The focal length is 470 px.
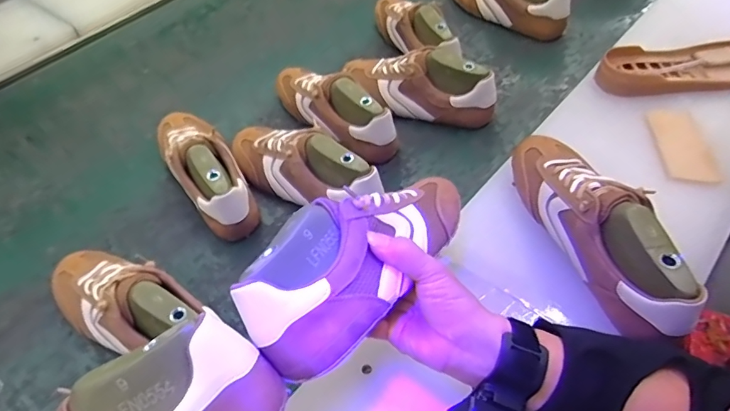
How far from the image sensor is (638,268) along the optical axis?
0.399 m

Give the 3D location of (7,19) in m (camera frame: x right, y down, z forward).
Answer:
(-0.701, -0.362, 0.937)

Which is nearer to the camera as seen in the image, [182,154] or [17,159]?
[182,154]

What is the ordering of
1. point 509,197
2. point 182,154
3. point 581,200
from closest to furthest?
point 581,200 < point 509,197 < point 182,154

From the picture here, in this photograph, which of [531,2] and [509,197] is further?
[531,2]

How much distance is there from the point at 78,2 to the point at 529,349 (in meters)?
1.127

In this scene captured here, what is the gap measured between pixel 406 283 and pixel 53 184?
2.037 feet

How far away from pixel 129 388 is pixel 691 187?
609 millimetres

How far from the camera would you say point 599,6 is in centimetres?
102.9

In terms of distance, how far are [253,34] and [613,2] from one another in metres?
0.752

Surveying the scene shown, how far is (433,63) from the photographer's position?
70.1 cm

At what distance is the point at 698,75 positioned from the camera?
2.187 feet

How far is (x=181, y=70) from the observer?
0.890 metres

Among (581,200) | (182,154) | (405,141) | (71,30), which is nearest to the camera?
(581,200)

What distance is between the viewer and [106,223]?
2.149ft

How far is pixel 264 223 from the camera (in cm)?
64.3

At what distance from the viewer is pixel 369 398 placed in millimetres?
419

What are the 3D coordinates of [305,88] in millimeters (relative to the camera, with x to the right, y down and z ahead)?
(-92, -179, 732)

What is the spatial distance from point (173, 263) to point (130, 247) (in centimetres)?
6.9

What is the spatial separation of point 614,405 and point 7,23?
1.176 m

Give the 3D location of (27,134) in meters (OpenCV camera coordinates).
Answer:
(-0.568, -0.118, 0.796)

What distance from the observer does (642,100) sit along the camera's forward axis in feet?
2.117
